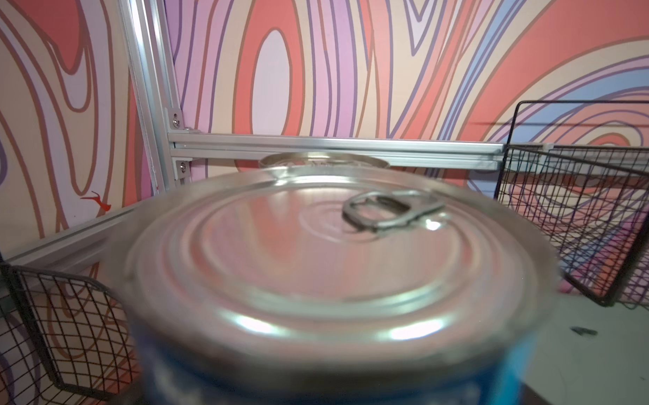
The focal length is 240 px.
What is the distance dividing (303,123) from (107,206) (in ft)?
0.84

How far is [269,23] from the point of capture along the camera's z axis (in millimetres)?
303

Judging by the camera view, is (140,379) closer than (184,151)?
Yes

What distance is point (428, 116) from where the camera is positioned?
31.6 centimetres

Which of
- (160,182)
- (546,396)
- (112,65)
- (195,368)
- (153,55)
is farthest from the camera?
(160,182)

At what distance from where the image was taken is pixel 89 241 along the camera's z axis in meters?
0.24

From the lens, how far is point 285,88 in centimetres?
32.3

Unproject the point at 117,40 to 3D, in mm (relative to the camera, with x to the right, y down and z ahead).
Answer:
(-244, -179, 279)

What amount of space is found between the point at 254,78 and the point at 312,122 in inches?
3.75

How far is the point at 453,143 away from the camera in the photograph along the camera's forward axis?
0.922ft

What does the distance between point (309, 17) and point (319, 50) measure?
38 millimetres

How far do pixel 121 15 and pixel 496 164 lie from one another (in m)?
0.48

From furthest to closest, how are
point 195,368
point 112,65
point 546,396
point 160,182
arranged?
point 160,182
point 112,65
point 546,396
point 195,368

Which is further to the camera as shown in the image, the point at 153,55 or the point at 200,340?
the point at 153,55

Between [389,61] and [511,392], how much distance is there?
1.074 ft

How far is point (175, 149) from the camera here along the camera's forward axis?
33.0 cm

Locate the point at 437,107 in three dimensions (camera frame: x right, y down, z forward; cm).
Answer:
(15.1, -11.9, 31.2)

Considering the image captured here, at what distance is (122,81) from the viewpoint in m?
0.29

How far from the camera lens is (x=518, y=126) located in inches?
12.13

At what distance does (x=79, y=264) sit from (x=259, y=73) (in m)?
0.28

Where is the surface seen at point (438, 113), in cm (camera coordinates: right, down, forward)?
(15.4, -11.2, 31.3)

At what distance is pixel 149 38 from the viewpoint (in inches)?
11.61

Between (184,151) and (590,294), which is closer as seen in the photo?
(590,294)
